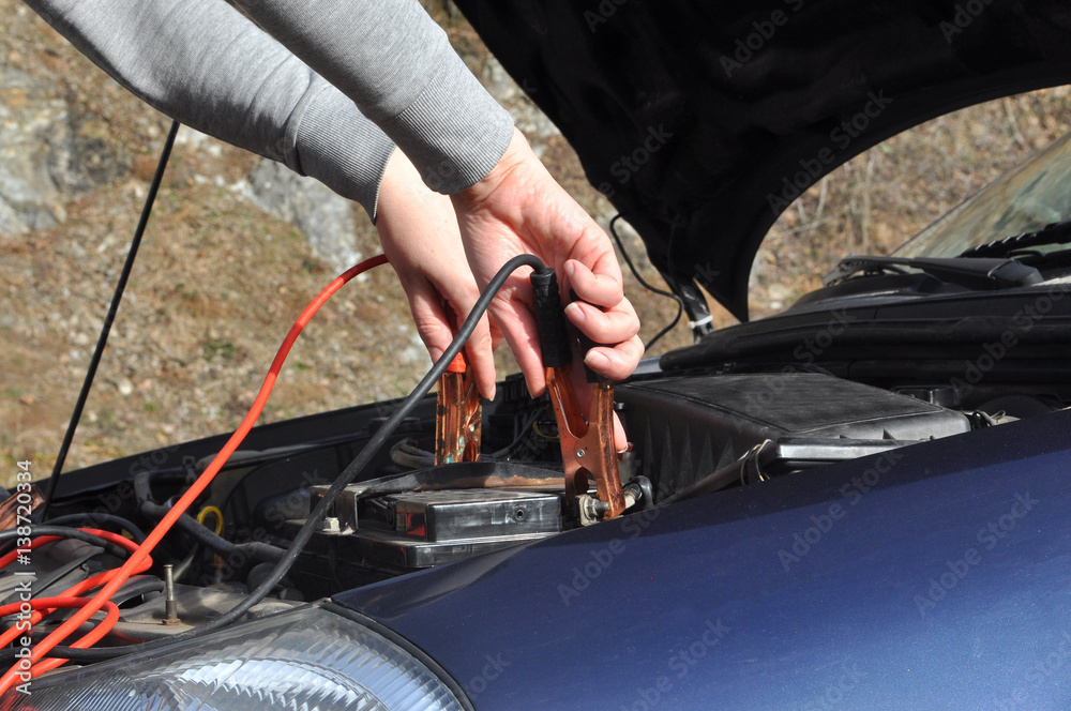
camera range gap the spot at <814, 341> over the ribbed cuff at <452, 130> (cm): 30
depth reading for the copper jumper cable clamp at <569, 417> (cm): 83
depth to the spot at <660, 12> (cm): 107
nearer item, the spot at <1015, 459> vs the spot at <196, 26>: spot at <1015, 459>
